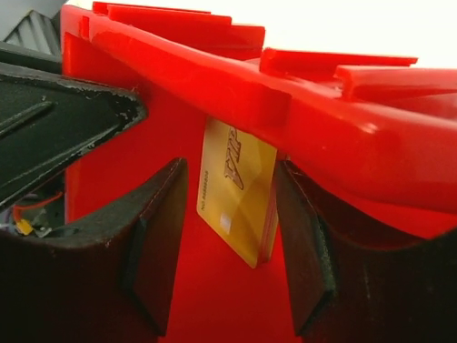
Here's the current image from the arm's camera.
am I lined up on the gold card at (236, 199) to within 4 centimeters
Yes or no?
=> Yes.
